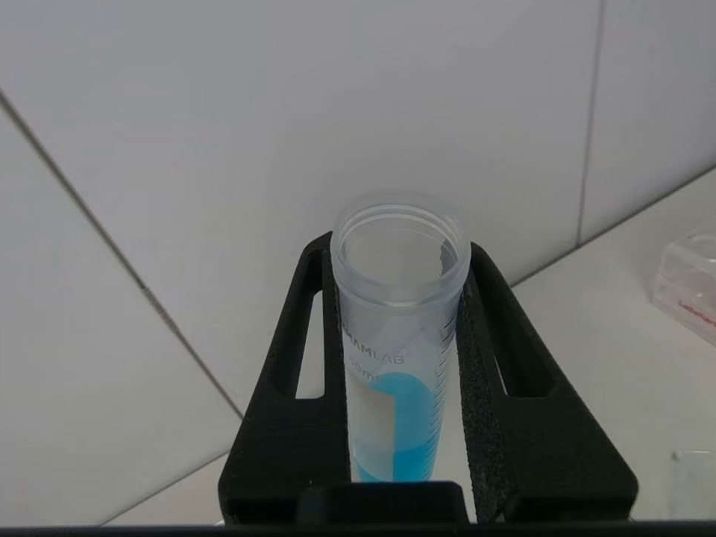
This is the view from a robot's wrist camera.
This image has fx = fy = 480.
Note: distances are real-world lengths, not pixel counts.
Operator: distance pixel (202, 243) and pixel (582, 240)
Roughly is fine.
Robot: 42 centimeters
Operator: distance pixel (137, 493) and pixel (105, 192)
Roughly is fine.
Robot: 29 centimeters
Operator: distance pixel (176, 298) and pixel (322, 227)
Roughly is fine.
Robot: 11 centimeters
Operator: How far is pixel (582, 240) from where the picture was taken? Roughly is fine.
Robot: 53 centimeters
